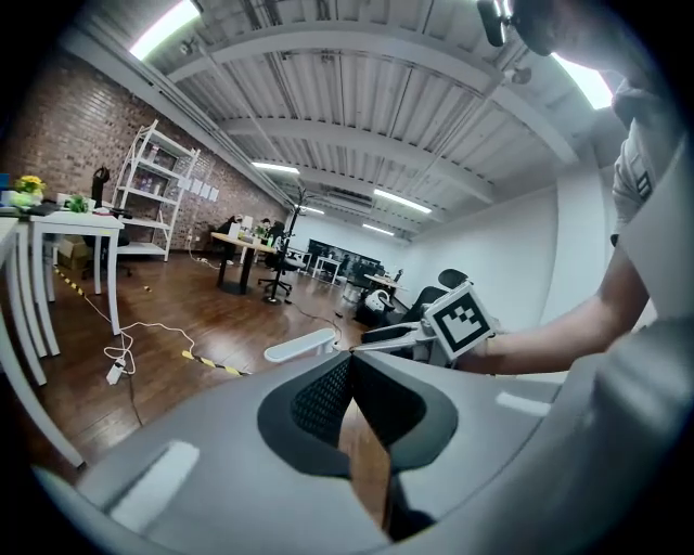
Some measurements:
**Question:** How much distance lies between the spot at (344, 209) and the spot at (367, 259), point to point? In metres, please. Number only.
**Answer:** 1.75

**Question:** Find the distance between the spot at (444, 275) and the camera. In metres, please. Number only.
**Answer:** 1.38

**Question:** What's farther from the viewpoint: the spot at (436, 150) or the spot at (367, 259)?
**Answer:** spot at (367, 259)

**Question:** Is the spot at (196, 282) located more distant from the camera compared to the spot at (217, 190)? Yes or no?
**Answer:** No

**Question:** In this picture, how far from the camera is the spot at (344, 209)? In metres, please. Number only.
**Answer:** 4.99

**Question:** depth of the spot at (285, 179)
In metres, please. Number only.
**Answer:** 4.66

